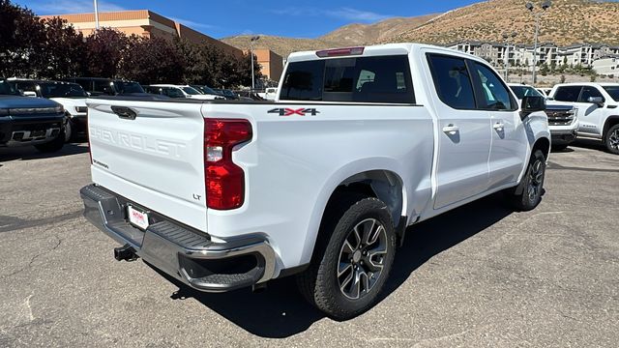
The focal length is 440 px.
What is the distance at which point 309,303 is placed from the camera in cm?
298

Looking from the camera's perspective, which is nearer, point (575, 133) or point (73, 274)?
point (73, 274)

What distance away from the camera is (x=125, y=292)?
3.44 m

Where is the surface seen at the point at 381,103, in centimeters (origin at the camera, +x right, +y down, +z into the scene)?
(59, -58, 361)

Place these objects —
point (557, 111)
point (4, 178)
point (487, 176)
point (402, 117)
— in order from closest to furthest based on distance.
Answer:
point (402, 117)
point (487, 176)
point (4, 178)
point (557, 111)

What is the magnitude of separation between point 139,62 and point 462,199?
28.0m

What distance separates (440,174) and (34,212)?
4955mm

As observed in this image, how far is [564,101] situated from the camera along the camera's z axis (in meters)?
13.3

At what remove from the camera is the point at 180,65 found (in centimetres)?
3297

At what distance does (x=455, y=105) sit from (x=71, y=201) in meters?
5.15

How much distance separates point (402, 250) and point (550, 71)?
69.3 meters

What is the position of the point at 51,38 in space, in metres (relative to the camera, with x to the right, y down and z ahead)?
(-11.45, -6.04, 19.52)

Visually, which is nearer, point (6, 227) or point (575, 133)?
point (6, 227)

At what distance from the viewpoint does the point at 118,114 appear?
3.00 m

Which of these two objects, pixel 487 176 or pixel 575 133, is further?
pixel 575 133

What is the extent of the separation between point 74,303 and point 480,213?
4.76 m

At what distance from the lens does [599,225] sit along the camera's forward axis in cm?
531

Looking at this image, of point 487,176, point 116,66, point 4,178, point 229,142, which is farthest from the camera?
point 116,66

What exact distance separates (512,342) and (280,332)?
1.50 meters

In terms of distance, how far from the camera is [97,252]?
4227mm

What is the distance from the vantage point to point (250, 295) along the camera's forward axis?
11.3 ft

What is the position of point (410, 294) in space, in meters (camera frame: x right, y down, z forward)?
(0.80, 0.95, 3.46)

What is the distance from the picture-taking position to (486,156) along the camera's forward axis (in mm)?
4398
